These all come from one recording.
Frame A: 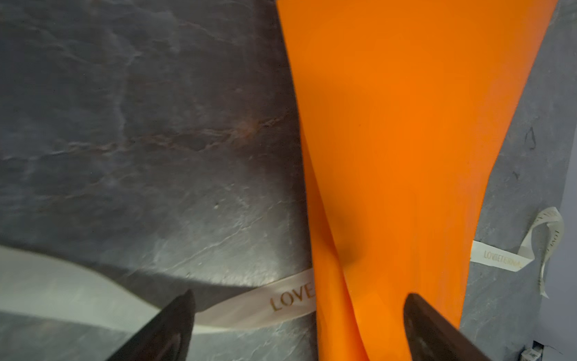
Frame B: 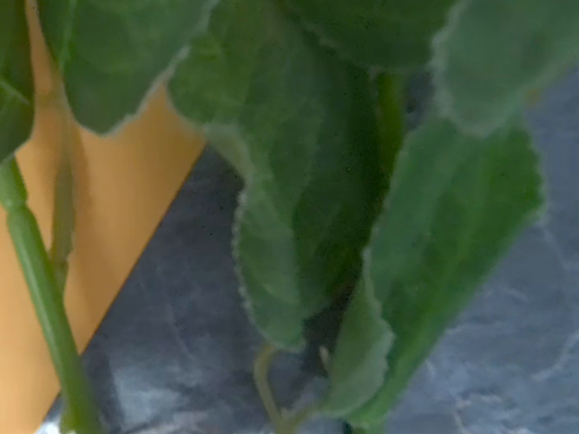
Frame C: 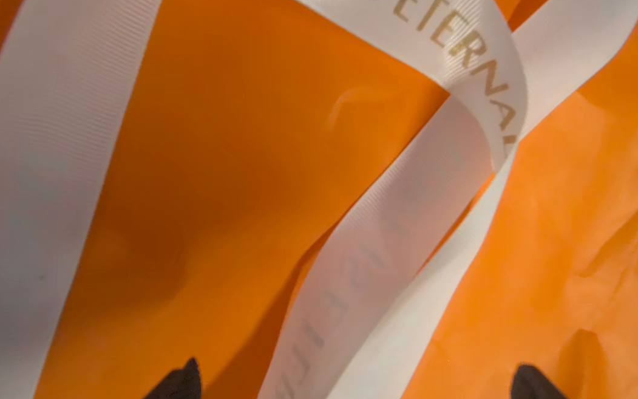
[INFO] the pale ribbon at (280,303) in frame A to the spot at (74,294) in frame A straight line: 11.5cm
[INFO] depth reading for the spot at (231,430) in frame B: 10.8cm
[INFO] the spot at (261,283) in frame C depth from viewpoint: 12.1cm
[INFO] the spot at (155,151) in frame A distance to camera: 12.0cm
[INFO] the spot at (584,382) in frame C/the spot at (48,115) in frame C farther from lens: the spot at (584,382) in frame C
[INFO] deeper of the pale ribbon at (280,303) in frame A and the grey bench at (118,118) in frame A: the pale ribbon
